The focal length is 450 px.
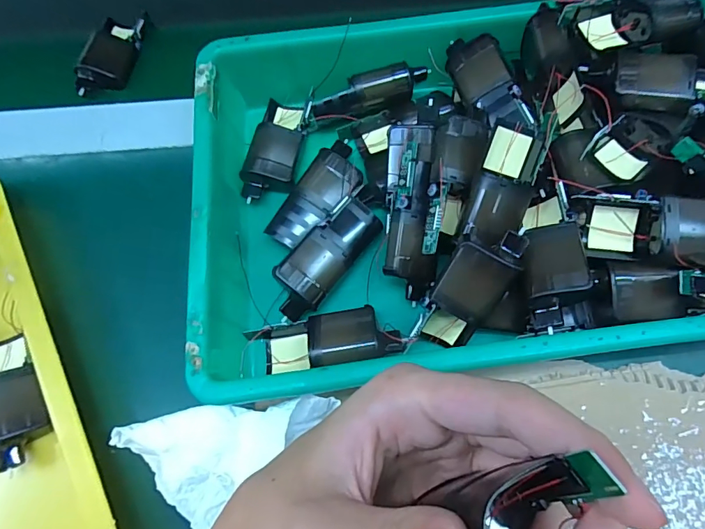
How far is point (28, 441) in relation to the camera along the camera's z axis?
0.29 m

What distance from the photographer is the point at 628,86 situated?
0.25 meters

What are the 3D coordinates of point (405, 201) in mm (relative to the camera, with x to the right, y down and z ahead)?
(34, -39, 278)

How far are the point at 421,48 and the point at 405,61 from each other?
0.01 meters

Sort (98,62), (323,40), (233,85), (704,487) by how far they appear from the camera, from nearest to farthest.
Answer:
1. (704,487)
2. (323,40)
3. (233,85)
4. (98,62)

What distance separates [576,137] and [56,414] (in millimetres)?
349

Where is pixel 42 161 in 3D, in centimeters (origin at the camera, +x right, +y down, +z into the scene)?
(-24.9, -8.3, 38.5)

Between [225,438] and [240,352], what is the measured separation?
5.1 centimetres

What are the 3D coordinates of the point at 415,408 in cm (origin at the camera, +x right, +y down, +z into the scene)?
(2.1, 4.8, 14.9)

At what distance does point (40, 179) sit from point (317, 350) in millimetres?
279

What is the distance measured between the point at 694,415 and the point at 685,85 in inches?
7.63

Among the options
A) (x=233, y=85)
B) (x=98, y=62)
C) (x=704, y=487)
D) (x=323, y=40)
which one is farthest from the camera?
(x=98, y=62)

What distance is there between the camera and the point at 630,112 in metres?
0.25

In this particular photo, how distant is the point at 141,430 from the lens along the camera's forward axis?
0.904 ft

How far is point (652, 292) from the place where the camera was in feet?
0.79

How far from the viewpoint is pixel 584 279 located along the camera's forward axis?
23.1 cm

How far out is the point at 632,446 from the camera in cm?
25.3

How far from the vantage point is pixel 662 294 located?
239 mm

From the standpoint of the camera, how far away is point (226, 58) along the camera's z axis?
1.060 ft

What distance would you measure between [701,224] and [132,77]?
464 mm

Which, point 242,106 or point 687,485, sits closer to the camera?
point 687,485

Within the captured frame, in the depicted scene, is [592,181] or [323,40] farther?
[323,40]
